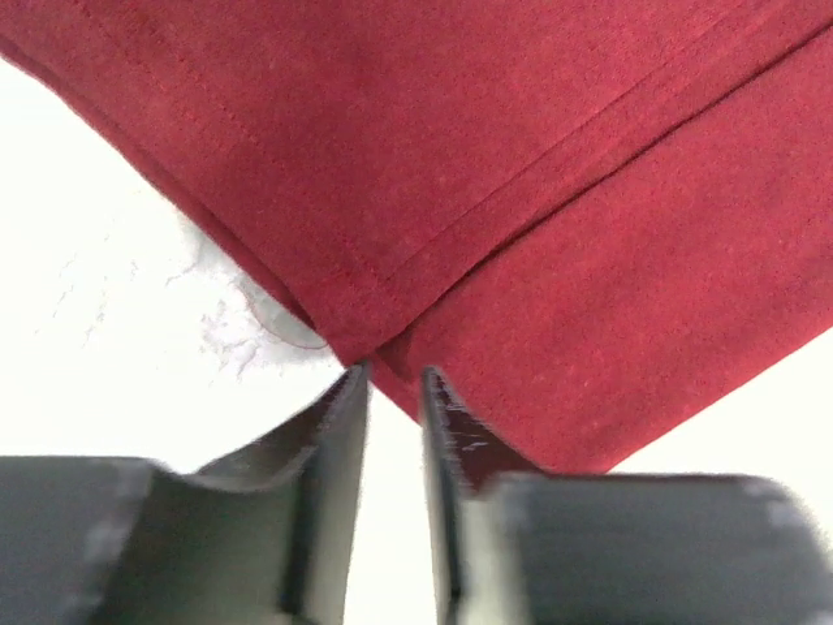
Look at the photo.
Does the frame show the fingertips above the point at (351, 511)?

Yes.

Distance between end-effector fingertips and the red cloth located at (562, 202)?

I'd put it at 7.2 centimeters.

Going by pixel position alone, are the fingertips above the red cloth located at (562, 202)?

No.

